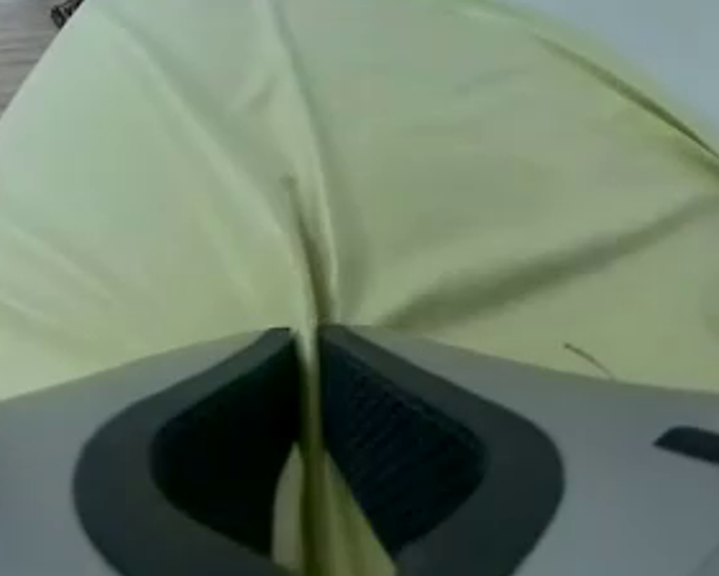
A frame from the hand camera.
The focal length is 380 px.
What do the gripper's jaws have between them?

A fold of fabric

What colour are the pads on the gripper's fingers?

Black or dark grey

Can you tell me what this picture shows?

A gripper with dark-padded fingers is pinching a fold of a pale yellow-green cloth that is spread out in front of it.

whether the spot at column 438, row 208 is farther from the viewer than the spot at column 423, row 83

no

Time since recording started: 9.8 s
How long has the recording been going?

9.8 seconds

